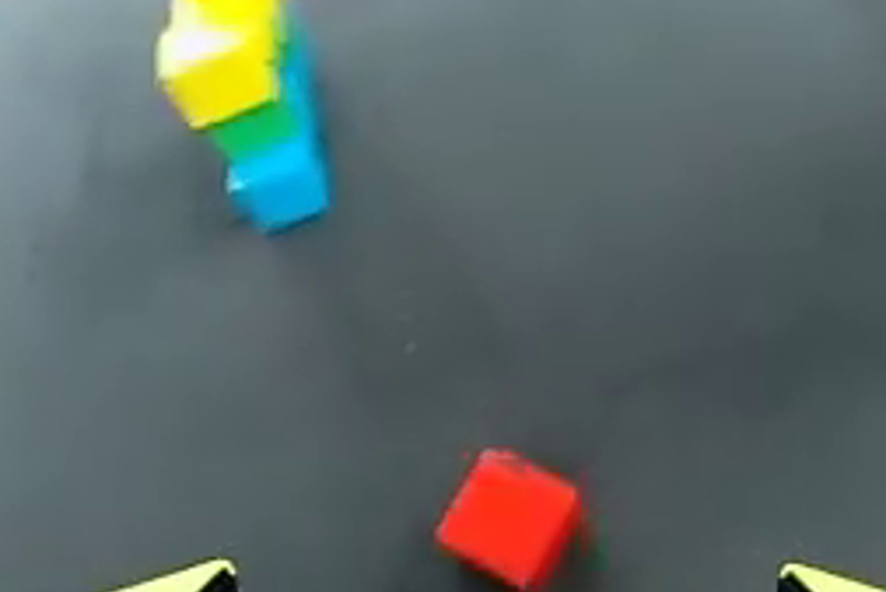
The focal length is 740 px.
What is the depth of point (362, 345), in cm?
27.2
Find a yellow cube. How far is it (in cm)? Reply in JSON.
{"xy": [215, 71], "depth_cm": 24.1}
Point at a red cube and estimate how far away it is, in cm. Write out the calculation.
Pixel: (513, 520)
Opposite edges: (461, 492), (566, 548)
Size in pixels = √((566 − 461)² + (548 − 492)²) = 119 px
True size ≈ 3.4 cm
Depth = focal length × true size / size in pixels = 740 × 3.4 / 119 = 21.1 cm
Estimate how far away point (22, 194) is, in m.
0.355
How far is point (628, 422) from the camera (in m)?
0.242
